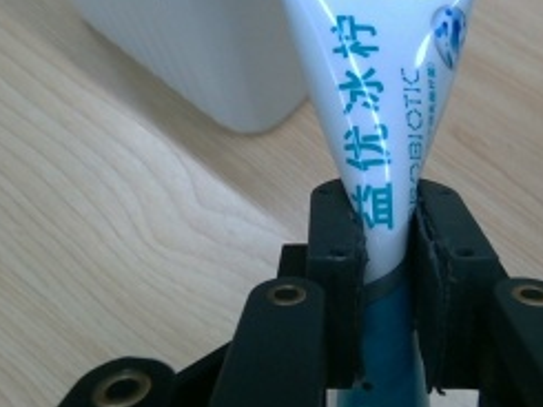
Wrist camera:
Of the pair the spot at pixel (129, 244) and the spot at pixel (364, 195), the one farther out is the spot at pixel (129, 244).
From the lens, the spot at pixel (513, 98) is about 23.5 cm away.
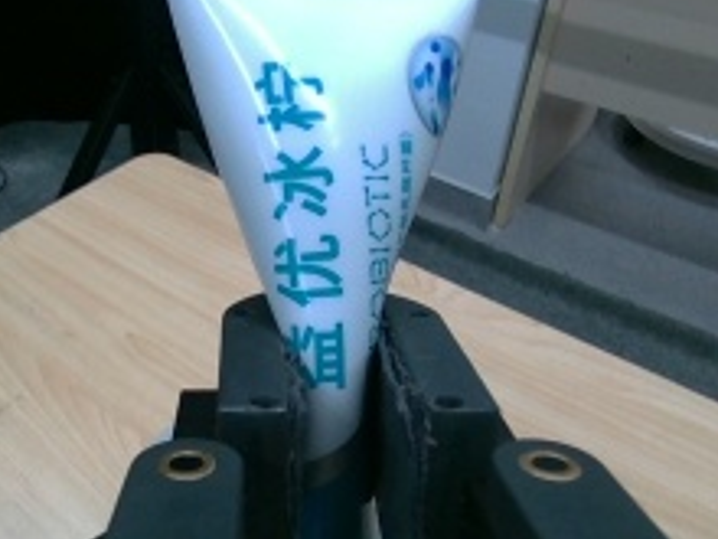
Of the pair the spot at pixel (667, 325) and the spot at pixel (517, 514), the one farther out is the spot at pixel (667, 325).
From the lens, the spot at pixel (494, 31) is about 141.7 cm away.
